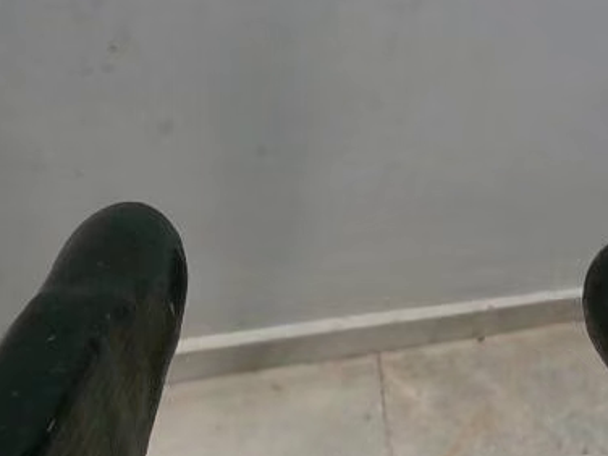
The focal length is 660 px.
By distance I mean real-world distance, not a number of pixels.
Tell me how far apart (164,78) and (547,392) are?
2.514ft

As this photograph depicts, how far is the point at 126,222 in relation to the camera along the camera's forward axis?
0.096m

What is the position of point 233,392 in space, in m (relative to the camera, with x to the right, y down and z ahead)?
(-0.098, 0.233, 0.937)

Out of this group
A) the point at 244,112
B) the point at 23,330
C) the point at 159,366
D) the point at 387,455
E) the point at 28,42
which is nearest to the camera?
the point at 23,330

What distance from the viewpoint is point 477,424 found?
3.128 feet

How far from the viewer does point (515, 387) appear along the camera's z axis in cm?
100.0

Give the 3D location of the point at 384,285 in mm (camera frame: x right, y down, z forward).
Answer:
(111, 80, 896)

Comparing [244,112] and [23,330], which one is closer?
[23,330]

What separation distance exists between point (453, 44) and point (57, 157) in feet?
1.239

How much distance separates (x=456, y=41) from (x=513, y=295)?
526 mm

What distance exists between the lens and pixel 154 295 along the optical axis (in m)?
0.086

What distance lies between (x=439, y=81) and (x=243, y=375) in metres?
0.527

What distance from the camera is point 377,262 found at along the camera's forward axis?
2.795ft

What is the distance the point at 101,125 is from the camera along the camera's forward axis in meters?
0.588

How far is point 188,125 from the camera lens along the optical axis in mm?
609

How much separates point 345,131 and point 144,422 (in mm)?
588

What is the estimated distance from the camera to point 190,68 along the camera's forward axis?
563 millimetres

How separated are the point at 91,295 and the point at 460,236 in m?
0.807

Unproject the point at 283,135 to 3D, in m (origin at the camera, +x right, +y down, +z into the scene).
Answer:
(-0.019, -0.090, 0.644)

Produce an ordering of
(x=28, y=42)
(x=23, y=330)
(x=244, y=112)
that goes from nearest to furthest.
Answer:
(x=23, y=330) < (x=28, y=42) < (x=244, y=112)

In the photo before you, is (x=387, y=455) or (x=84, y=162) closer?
(x=84, y=162)

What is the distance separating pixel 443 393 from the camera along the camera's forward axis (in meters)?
0.977
